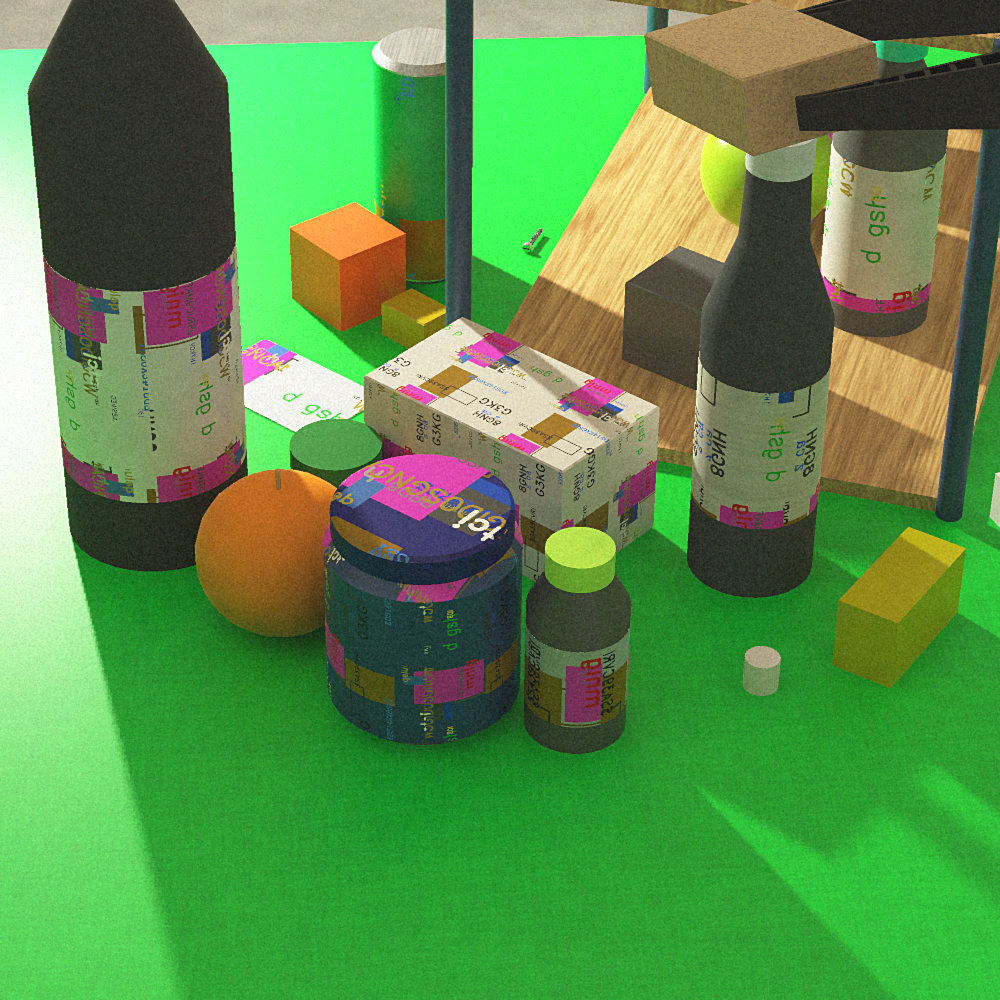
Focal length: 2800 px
Say the depth of the block at (346, 265). 1.49 metres or so.
Checking: how far is the box at (753, 72) from my camera right now? 0.94 metres or so.
What is the depth value of the can at (412, 145)? I'd estimate 1.50 metres.
Point (955, 215) further away than the bottle at (762, 391)? yes
the depth at point (447, 364)? Maybe 1.35 metres.
Of point (871, 283) and point (466, 560), which sits deeper in the scene? Point (871, 283), by depth.
Could you estimate how far point (985, 69) is from the camera? I'd estimate 0.92 metres.
